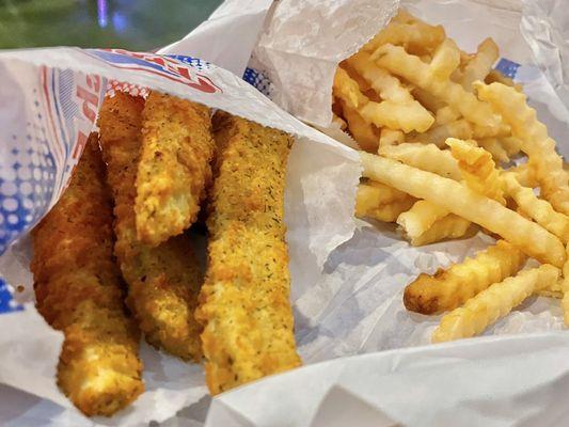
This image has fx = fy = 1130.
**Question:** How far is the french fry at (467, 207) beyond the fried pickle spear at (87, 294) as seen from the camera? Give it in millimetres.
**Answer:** 66mm

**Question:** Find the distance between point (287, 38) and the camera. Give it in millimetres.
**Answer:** 470mm

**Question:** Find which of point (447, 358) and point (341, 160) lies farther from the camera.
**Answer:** point (341, 160)

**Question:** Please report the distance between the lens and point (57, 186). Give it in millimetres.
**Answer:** 380mm

